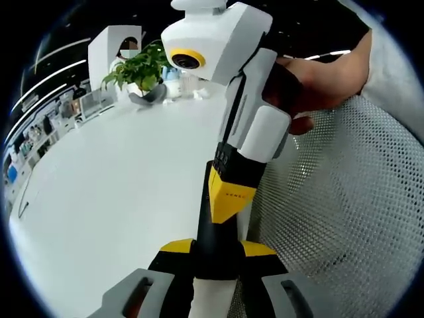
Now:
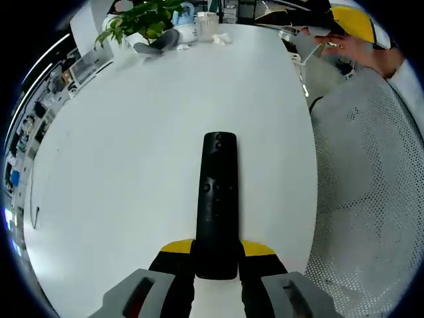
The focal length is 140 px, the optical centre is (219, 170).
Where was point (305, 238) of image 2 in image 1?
hidden
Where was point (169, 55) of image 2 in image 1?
[157, 108]
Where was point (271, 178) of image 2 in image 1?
[197, 198]
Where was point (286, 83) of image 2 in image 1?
hidden
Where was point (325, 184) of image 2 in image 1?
[267, 207]
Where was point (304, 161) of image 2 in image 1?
hidden
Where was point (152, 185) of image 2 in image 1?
[109, 197]
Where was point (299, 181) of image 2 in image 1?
hidden
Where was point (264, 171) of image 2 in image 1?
[191, 193]
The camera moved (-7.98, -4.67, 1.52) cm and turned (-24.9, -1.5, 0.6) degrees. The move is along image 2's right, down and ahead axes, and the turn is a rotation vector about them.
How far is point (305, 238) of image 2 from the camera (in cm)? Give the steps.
In image 1: hidden, so can't triangulate
Depth ≈ 11.8 cm
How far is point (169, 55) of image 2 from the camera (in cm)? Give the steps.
In image 1: (157, 108)
Lens distortion: too large to triangulate
Depth ≈ 31.0 cm
